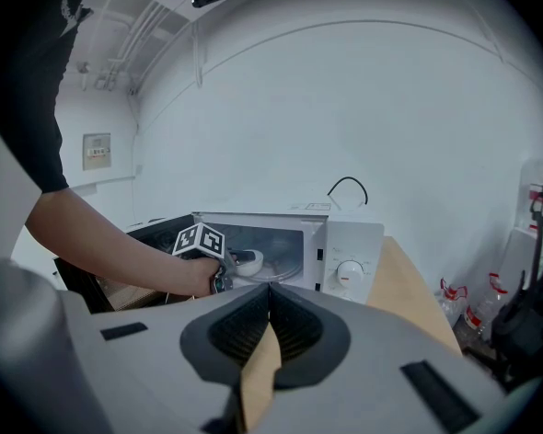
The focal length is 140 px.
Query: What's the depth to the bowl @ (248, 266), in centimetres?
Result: 35.2 centimetres.
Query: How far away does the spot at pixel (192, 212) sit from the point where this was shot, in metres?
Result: I'd say 0.338 metres.
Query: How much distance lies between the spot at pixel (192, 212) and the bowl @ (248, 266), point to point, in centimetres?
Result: Estimated: 20.3 centimetres.
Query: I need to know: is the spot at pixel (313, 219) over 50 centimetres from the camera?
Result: no
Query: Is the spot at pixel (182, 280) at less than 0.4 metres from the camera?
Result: yes
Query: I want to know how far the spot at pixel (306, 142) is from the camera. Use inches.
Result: Maybe 25.9 inches.
